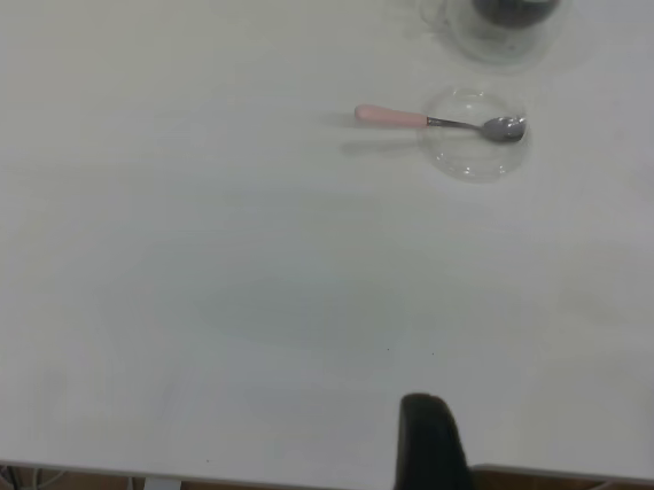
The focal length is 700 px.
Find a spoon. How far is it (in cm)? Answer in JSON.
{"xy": [505, 129], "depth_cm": 57.1}
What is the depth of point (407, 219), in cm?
53.5
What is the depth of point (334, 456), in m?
0.460
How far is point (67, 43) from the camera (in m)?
0.594
